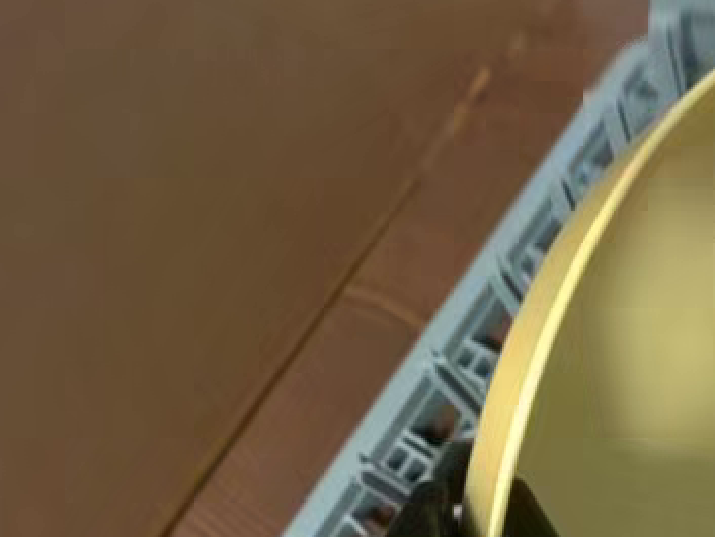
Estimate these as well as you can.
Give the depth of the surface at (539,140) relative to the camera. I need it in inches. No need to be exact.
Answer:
Roughly 18 in.
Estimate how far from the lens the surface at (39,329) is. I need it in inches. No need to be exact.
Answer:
Roughly 14 in.
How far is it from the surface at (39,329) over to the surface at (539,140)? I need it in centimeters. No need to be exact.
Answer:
Roughly 32 cm.
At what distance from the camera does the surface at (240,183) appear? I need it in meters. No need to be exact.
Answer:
Roughly 0.39 m.
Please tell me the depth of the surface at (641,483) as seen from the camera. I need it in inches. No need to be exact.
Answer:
Roughly 5 in.
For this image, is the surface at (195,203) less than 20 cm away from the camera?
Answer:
No.
